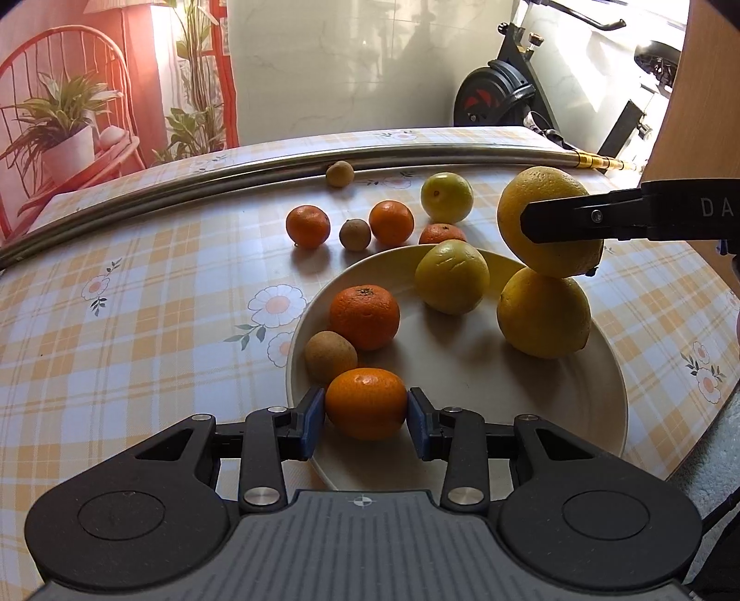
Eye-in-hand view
How far into the scene is the cream plate at 467,393, counting from the camera, in inches? 7.3 inches from the camera.
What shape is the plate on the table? The plate is round.
Does the camera see the metal pole at 279,163 at a greater distance than the green-yellow fruit at 446,197? Answer yes or no. Yes
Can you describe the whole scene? A black gripper holds an orange fruit over a cream plate on a checked, flowered tablecloth, while another black gripper reaches in from the right by a yellow fruit. More orange, yellow and brown fruits lie on and beyond the plate, and a long metal rod runs across the table. An exercise bike and a picture of a red chair with plants are in the background.
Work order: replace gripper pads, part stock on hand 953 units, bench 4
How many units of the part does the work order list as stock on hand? The work order lists 953 units on hand.
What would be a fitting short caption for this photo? Robot gripper handling fruit over a plate
